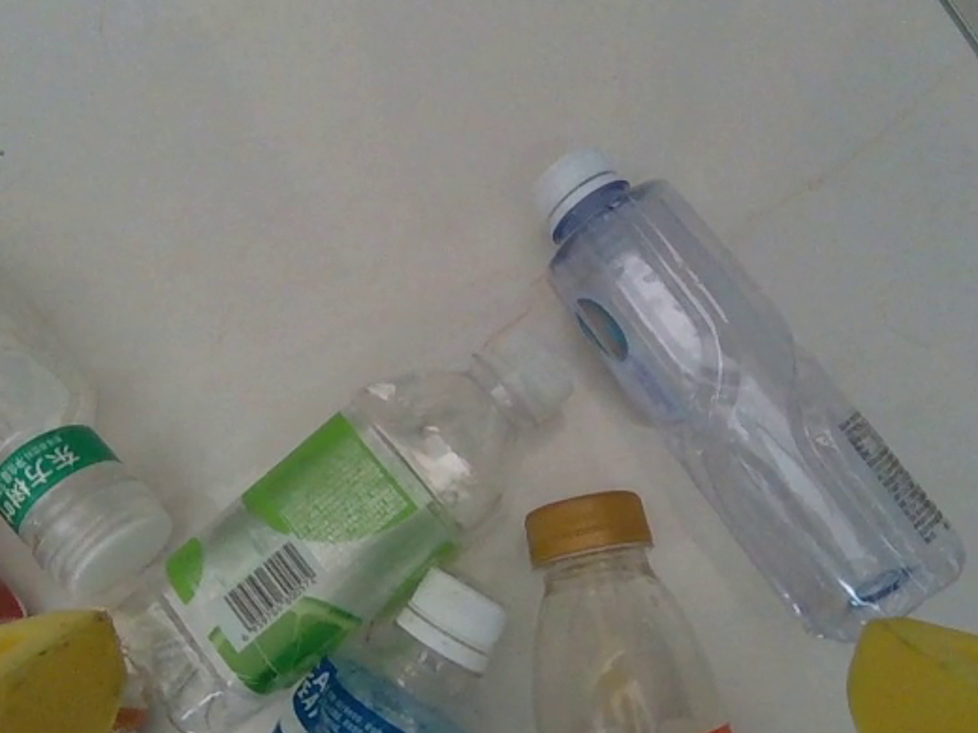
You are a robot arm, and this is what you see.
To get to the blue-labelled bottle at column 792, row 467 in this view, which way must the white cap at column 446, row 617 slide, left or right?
Right
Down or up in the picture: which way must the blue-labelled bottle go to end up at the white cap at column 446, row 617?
Down
